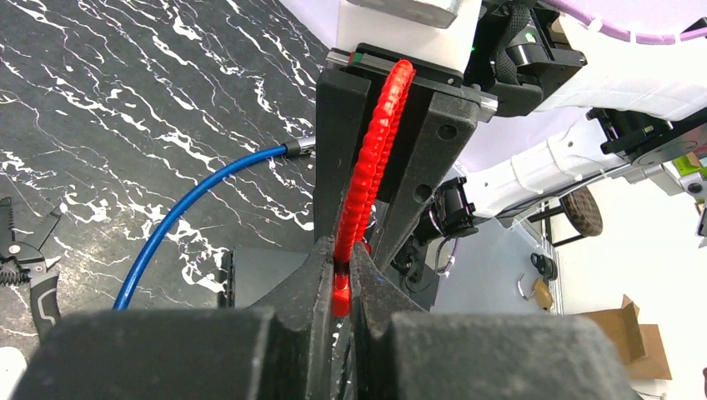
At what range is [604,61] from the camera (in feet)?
0.872

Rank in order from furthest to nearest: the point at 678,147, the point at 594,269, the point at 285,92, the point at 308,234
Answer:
the point at 594,269 > the point at 285,92 > the point at 308,234 > the point at 678,147

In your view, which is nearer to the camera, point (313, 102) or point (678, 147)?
point (678, 147)

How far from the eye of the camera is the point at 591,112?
1.370 feet

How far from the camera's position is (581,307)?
7.349ft

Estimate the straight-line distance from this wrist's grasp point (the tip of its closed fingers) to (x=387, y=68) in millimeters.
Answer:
77

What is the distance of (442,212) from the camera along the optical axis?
0.585m

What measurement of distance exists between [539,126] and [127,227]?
0.779m

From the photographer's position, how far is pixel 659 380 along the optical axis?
6.114 ft

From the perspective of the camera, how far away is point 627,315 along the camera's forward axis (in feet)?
6.323

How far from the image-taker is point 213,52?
53.6cm

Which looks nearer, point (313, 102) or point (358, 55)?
point (358, 55)

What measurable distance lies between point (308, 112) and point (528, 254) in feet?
2.263

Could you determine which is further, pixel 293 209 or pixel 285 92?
pixel 285 92

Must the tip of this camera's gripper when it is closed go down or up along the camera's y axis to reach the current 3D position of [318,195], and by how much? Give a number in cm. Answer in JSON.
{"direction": "up", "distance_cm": 2.2}

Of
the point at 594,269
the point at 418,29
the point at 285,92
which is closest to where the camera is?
the point at 418,29

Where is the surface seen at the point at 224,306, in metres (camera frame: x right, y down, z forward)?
(-0.137, 0.115, 0.404)

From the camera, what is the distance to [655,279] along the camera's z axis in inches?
81.55

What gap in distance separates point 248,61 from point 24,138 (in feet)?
1.051

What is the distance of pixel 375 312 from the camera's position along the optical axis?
0.246 ft

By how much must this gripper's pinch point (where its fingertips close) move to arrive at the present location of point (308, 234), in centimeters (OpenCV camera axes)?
(-5.2, 2.7, 36.7)

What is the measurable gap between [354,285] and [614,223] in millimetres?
2888

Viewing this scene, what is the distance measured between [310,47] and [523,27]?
545 millimetres

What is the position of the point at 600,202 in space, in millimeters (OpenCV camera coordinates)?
(1777, -4, 2498)

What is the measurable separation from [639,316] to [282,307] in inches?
104.51

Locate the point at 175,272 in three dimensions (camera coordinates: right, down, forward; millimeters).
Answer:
(-184, 75, 385)

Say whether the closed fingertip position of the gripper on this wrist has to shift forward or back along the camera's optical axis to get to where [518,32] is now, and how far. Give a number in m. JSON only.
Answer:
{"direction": "forward", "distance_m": 0.068}
